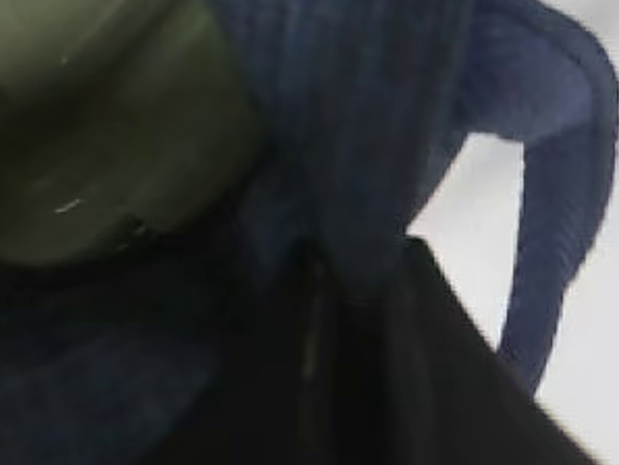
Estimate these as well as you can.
How far would I have to move to get from the spot at pixel (404, 289) to the spot at pixel (460, 401) in a straight line, in centimeters?
2.0 cm
what is distance between the spot at pixel (563, 422) and the spot at pixel (254, 349)
(1) 6.0 cm
(2) 12.5 cm
(3) 25.8 cm
(3)
I'm trying to figure out how much farther back the spot at pixel (563, 422) is than the spot at pixel (254, 349). Any idea?
(1) 82.8 cm
(2) 23.9 cm
(3) 54.7 cm
(4) 36.1 cm
(2)
